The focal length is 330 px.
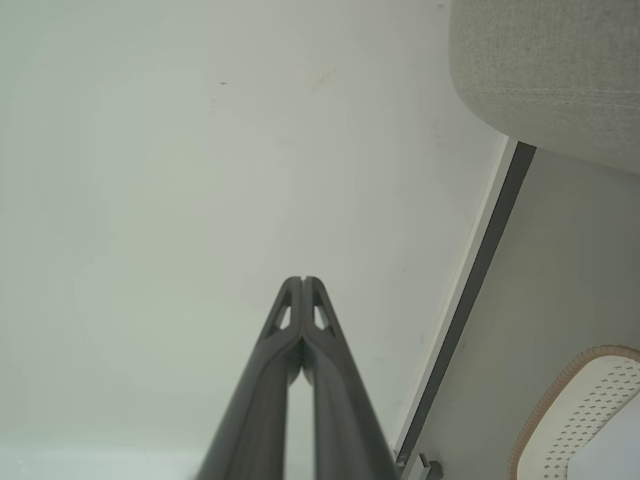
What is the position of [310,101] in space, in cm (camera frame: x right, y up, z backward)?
(-1.8, 23.7, -57.9)

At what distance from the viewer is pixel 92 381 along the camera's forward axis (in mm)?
779

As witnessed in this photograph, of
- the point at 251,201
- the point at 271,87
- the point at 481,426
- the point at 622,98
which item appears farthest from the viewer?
the point at 481,426

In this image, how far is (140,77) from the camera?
0.534 metres

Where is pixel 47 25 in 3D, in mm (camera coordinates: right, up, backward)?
(-418, 330, -487)

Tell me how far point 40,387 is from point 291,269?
0.731 m

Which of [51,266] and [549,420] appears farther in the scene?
[51,266]

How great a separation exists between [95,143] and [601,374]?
82.3 cm

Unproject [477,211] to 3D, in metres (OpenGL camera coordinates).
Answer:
(0.328, 0.059, -0.704)

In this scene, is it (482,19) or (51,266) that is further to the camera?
(51,266)

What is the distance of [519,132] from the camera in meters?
0.318

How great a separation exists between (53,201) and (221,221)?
1.027 ft

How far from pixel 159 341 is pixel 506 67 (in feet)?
2.683

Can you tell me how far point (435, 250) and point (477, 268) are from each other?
11.4 cm

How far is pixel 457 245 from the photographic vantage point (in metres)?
0.733

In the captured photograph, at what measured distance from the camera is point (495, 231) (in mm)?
721

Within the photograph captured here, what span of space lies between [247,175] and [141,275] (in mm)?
321

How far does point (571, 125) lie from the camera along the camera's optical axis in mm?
235

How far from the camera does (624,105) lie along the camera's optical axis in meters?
0.183

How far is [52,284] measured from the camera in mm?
662

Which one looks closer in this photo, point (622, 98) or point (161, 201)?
point (622, 98)

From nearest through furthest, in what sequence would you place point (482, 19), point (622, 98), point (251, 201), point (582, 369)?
point (622, 98) → point (482, 19) → point (582, 369) → point (251, 201)

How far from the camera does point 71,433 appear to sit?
33.12 inches
